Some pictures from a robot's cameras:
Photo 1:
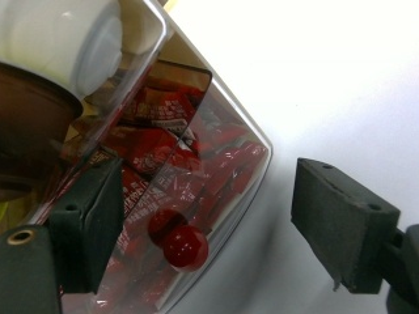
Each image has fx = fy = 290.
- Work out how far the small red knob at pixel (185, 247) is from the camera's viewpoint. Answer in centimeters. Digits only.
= 10.4
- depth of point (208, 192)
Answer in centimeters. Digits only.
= 12.9
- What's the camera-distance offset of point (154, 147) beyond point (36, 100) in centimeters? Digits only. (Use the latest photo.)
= 5.1
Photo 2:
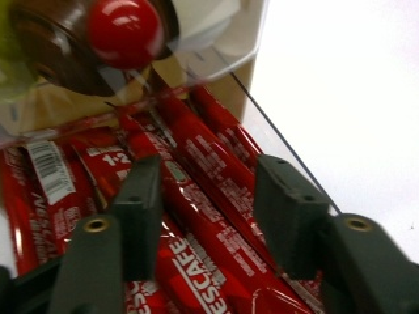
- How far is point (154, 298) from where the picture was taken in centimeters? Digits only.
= 10.0
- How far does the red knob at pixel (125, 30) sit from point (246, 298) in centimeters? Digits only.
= 9.5
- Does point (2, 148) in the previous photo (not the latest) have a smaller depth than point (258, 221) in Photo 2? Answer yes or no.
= Yes
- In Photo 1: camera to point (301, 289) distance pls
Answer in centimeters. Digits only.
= 13.1
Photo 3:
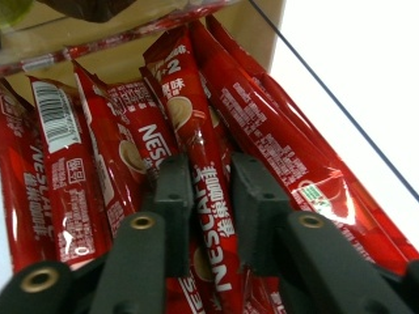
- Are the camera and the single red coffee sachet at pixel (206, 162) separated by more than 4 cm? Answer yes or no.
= Yes
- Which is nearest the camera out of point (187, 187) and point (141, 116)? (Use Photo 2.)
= point (187, 187)
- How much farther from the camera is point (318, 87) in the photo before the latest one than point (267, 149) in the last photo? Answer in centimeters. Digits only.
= 18.5
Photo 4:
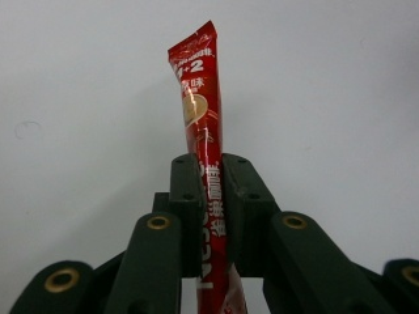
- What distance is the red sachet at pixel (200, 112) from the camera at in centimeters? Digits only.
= 10.7
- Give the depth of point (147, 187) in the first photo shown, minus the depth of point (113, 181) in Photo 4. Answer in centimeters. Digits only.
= -4.0
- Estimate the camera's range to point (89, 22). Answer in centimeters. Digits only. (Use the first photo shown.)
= 7.7
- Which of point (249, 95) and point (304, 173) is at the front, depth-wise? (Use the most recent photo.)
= point (304, 173)
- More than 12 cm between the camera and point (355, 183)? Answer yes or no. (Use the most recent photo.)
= Yes
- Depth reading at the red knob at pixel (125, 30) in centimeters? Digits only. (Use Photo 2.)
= 6.2
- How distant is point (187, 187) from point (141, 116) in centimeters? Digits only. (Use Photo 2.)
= 5.1
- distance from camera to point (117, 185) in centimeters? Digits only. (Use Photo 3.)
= 8.5
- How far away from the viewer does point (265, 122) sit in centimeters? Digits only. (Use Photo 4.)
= 17.9
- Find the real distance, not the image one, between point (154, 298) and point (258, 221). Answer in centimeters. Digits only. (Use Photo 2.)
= 4.7
